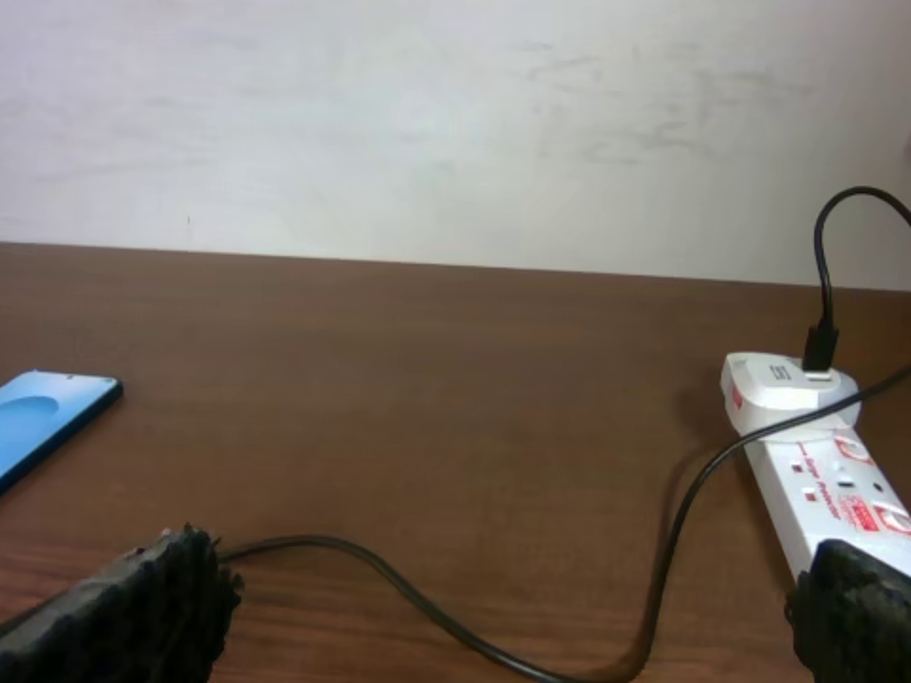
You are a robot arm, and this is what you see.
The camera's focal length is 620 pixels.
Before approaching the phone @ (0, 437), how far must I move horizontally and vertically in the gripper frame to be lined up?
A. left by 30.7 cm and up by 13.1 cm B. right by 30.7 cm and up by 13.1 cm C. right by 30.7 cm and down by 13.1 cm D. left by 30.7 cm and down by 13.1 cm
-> D.
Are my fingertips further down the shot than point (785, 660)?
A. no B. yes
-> A.
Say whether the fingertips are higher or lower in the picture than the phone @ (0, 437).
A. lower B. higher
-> A.
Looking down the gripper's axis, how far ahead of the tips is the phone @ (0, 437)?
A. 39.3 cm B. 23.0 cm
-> B.
